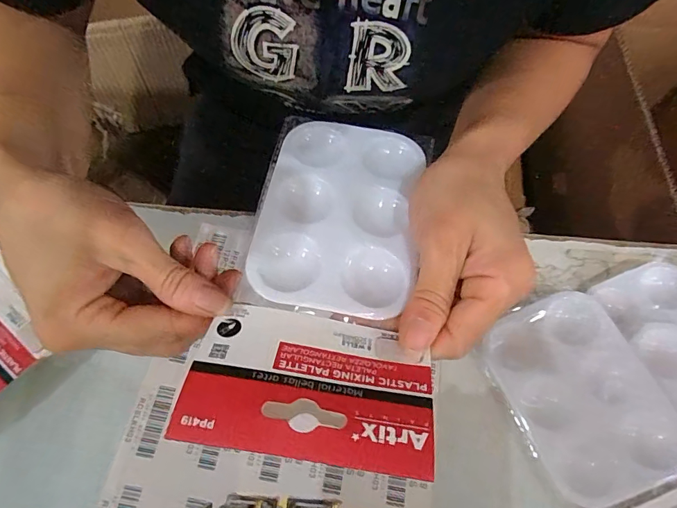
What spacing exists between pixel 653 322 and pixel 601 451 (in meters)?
0.103

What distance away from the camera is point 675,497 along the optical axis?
0.813ft

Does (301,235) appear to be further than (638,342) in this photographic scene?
No

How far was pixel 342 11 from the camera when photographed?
0.256 meters

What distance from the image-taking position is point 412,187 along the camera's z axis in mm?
240

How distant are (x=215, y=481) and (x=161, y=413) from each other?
57 millimetres

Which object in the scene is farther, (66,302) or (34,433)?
(34,433)

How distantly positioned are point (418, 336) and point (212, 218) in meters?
0.221

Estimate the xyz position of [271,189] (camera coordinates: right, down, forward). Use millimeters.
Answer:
(-38, -36, 235)

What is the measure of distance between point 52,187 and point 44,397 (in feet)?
0.576

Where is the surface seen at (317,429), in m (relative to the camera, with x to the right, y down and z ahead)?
(-0.008, 0.066, 0.158)

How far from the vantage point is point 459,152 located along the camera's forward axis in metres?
0.212

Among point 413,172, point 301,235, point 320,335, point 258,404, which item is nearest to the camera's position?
point 258,404

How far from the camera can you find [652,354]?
0.286 m

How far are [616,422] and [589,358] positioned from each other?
4.1cm

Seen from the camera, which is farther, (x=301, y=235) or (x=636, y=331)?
(x=636, y=331)

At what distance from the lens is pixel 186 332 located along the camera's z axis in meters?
0.193

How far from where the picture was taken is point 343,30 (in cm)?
26.3

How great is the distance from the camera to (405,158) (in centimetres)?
25.0

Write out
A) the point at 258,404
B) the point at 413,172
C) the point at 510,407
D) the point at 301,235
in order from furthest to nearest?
1. the point at 510,407
2. the point at 413,172
3. the point at 301,235
4. the point at 258,404

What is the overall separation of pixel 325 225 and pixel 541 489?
216mm

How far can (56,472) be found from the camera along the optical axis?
0.850 feet

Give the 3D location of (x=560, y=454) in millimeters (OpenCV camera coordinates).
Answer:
(142, 129, 269)
